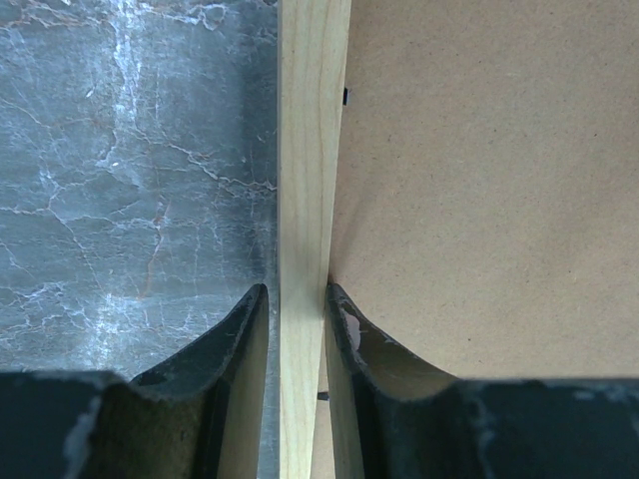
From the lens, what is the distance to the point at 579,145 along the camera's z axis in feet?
0.44

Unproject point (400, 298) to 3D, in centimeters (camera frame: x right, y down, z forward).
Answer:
(3.0, 2.2, 16.3)

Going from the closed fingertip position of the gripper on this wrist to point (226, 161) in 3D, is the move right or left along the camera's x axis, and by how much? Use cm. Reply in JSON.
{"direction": "left", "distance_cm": 1.9}

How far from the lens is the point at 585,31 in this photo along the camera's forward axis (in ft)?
0.38

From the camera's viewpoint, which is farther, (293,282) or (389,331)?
(389,331)

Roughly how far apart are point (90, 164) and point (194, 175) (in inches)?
1.15

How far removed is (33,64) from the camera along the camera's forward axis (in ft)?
0.34

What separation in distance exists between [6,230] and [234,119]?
0.08 m

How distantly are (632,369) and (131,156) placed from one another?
238 millimetres

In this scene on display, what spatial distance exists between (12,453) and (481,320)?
0.17m

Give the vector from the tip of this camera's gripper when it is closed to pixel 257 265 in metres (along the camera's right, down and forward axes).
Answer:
(-0.013, -0.010, 0.001)

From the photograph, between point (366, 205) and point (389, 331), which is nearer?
point (366, 205)

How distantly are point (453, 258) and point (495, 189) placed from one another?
2.9 centimetres

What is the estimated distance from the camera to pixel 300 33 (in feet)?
0.33

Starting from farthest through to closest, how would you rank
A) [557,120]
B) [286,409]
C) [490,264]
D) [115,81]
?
[286,409] > [490,264] > [557,120] > [115,81]

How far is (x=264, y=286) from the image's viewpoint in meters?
0.14

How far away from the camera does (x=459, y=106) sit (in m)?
0.12

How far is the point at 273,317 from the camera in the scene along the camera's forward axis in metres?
0.16

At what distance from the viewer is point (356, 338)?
0.10 metres

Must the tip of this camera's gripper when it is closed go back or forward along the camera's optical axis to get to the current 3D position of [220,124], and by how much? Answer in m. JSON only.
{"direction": "back", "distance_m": 0.030}

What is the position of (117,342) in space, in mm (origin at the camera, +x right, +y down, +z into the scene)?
(-78, 40, 162)

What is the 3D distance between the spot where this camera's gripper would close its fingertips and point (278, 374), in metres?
0.05

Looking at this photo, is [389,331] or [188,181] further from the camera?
[389,331]

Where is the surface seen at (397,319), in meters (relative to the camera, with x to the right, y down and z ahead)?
(0.030, 0.031, 0.169)

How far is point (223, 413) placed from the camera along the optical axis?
0.205ft

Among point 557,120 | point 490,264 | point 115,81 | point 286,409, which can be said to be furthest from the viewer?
point 286,409
